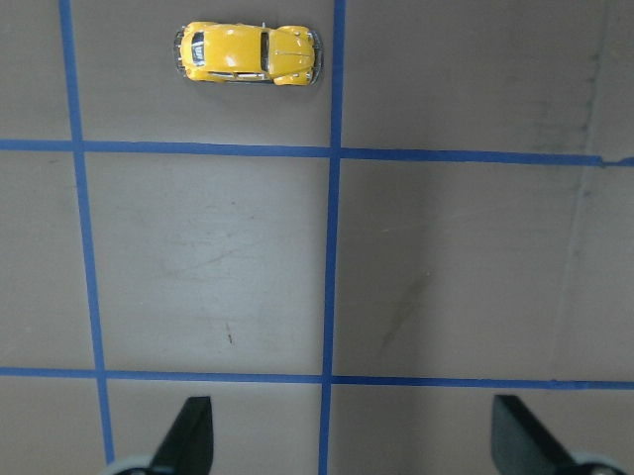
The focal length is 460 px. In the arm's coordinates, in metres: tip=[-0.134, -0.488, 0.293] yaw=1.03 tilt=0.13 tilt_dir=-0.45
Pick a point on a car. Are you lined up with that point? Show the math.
Car: pixel (212, 51)
Where the gripper would land: (328, 225)
Gap right in the picture ≈ -0.095 m
Gap up in the picture ≈ 0.156 m
Picture right, in the arm's axes = (cos(yaw), sin(yaw)) = (cos(1.03), sin(1.03)) = (0.515, 0.857)
Picture up, in the arm's axes = (-sin(yaw), cos(yaw)) = (-0.857, 0.515)
Move = gap right · picture right + gap up · picture up = -0.095 · (0.515, 0.857) + 0.156 · (-0.857, 0.515) = (-0.183, -0.001) m
Goal = tip + move = (-0.134, -0.488) + (-0.183, -0.001) = (-0.317, -0.489) m
Distance to move = √((-0.183)² + (-0.001)²) = 0.183 m
Lined up (within 0.02 m)? 0.183 ≥ 0.02, so no
